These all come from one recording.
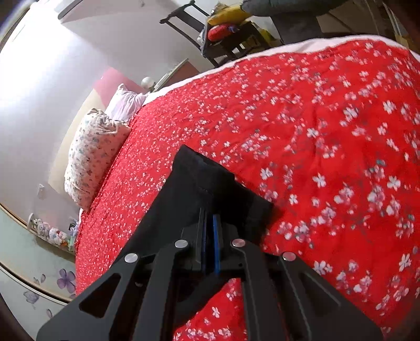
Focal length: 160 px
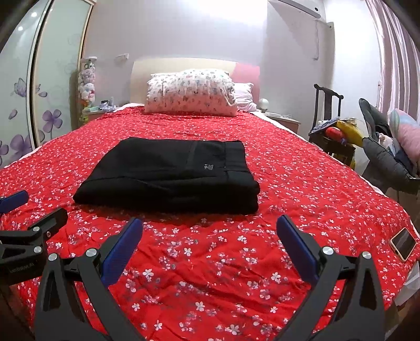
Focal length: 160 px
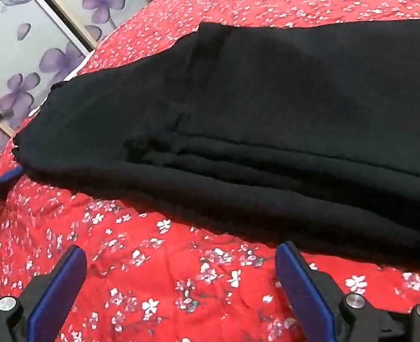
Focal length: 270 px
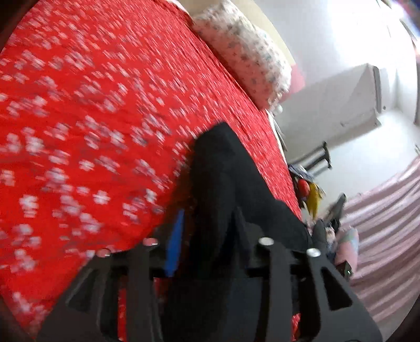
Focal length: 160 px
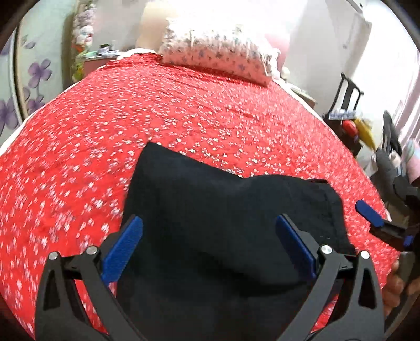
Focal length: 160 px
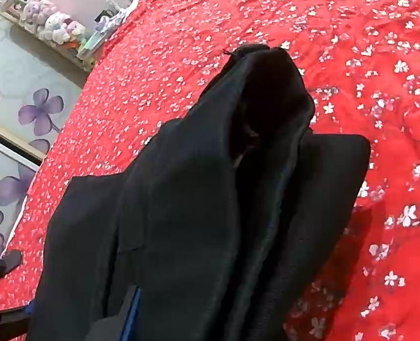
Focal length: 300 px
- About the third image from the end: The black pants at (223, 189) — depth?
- 13 centimetres.
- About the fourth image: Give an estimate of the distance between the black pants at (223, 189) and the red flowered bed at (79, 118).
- 14 centimetres.
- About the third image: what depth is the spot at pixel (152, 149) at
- 24 centimetres.
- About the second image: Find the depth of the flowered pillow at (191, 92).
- 104 centimetres.
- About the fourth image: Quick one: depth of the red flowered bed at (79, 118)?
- 9 centimetres.
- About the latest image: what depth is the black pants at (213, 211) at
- 8 centimetres.
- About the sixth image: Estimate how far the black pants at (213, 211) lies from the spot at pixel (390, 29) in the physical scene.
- 22 centimetres.
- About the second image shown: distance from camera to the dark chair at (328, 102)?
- 141 centimetres.
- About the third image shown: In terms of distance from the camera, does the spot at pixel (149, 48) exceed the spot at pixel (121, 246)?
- Yep.
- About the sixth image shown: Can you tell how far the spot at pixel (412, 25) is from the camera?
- 18 centimetres.
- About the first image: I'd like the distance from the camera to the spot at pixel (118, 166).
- 72 centimetres.
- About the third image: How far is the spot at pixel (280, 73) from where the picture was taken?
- 19 centimetres.
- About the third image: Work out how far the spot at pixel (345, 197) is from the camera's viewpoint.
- 13 centimetres.
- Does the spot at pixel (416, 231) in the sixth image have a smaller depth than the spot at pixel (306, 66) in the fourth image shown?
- Yep.
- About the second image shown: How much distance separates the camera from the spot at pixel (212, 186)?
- 23 centimetres.
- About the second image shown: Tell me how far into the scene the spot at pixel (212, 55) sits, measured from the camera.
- 156 centimetres.
